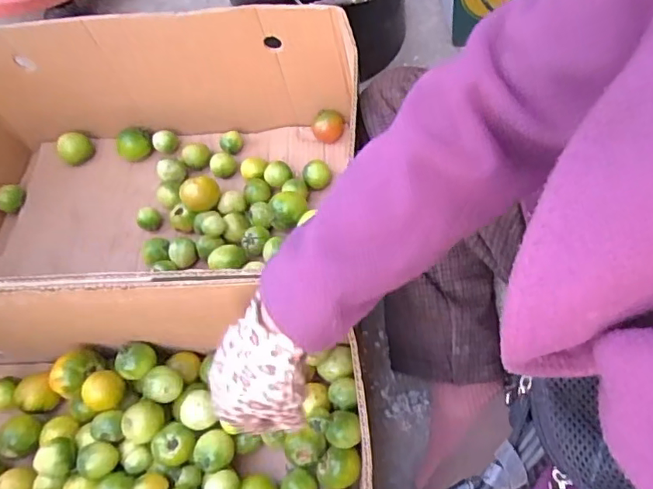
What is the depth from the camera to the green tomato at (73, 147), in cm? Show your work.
Edge pixels: (55, 149), (95, 149)
Physical size across the line of sight ≈ 5.7 cm
Size in pixels = 95 − 55 = 40 px
Focal length ≈ 520 px
Distance from the camera = focal length × physical size ÷ size in pixels = 520 × 5.7 ÷ 40 = 74.1 cm
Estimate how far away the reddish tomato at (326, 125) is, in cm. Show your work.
Edge pixels: (328, 109), (328, 144)
Physical size across the line of sight ≈ 4.9 cm
Size in pixels = 144 − 109 = 35 px
Distance from the camera = focal length × physical size ÷ size in pixels = 520 × 4.9 ÷ 35 = 72.8 cm
